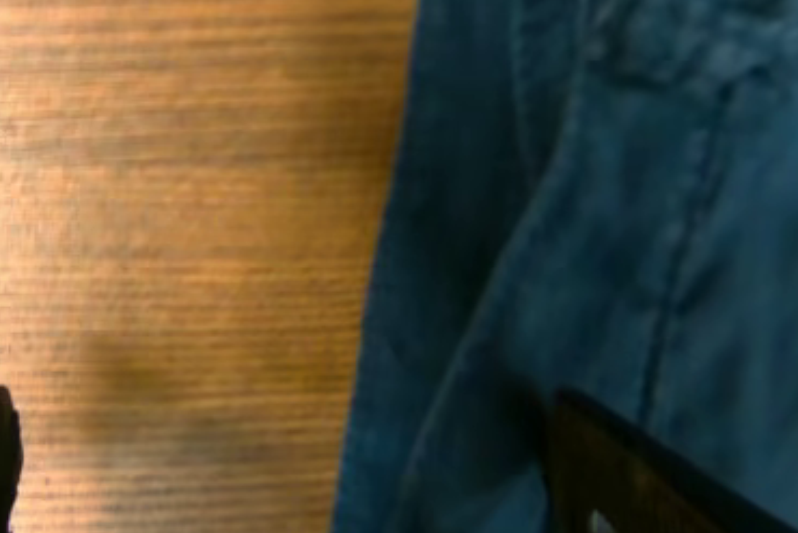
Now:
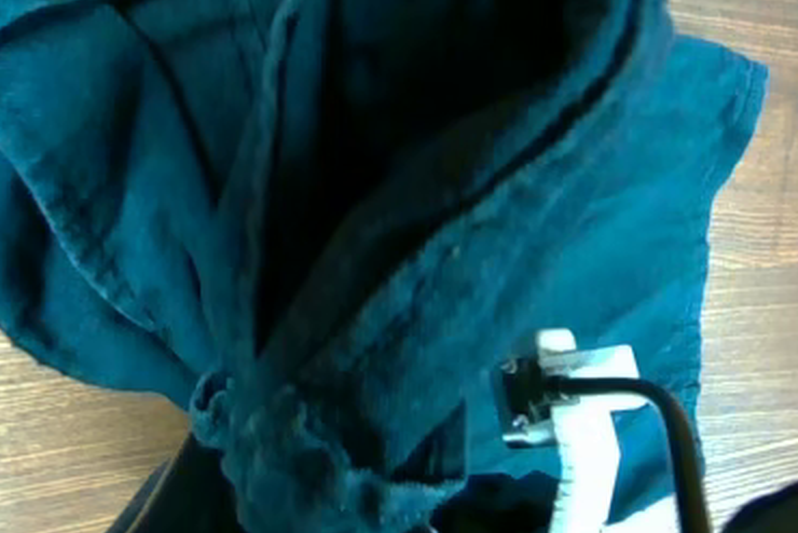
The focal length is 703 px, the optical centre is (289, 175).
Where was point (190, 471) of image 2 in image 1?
on the gripper
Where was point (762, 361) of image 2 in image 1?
out of view
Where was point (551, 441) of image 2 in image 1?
out of view
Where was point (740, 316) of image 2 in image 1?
out of view
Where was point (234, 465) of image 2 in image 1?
on the gripper
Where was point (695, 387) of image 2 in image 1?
out of view
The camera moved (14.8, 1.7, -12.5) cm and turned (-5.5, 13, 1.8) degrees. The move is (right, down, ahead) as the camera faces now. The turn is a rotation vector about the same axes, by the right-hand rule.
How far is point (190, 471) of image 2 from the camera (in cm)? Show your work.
Same point in image 1: it moves with the camera, so can't triangulate
Depth ≈ 7.0 cm
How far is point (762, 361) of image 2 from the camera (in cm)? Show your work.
Same point in image 1: out of view, so can't triangulate
Depth ≈ 43.7 cm
